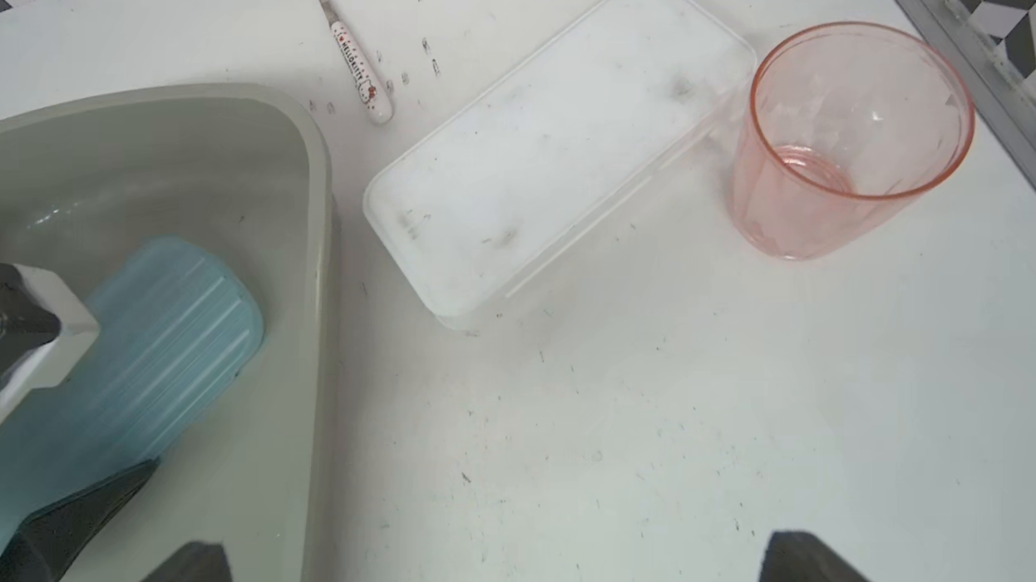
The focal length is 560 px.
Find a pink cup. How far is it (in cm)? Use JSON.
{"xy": [855, 140], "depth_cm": 26.1}
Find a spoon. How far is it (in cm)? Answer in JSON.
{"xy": [336, 29], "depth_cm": 37.0}
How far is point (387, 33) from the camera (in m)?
0.373
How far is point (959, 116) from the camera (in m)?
0.207
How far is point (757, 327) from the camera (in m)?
0.262
